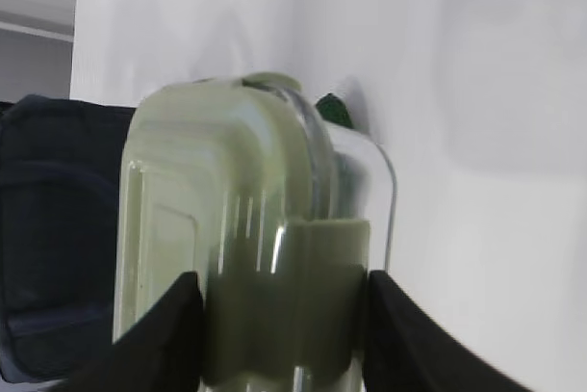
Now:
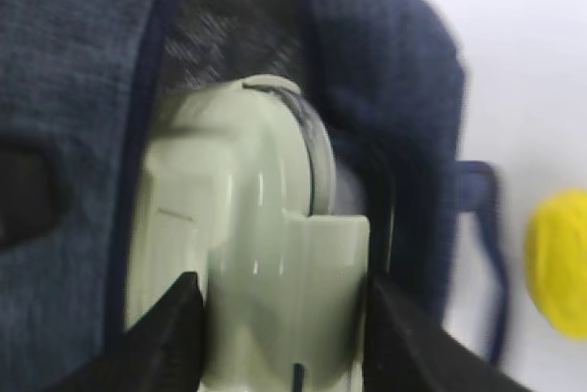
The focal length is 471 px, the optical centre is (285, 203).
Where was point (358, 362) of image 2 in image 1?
moved
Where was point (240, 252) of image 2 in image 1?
moved
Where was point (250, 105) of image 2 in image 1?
moved
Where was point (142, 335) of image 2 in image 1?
on the gripper
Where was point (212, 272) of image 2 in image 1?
moved
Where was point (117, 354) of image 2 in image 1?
on the gripper
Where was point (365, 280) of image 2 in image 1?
on the gripper
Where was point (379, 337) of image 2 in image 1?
on the gripper
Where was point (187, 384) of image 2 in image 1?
on the gripper
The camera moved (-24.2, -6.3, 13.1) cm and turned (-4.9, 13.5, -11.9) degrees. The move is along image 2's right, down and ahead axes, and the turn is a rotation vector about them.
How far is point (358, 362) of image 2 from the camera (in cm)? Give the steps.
Match in image 1: it moved, so can't triangulate
Depth by eye ≈ 11.5 cm
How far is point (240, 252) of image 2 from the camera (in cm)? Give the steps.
Match in image 1: it moved, so can't triangulate
Depth by eye ≈ 10.4 cm
